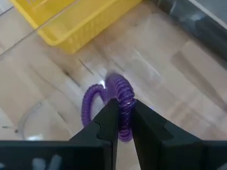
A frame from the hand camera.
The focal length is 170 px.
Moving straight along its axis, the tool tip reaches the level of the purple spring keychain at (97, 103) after 3 in.
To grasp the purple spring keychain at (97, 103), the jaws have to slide left.
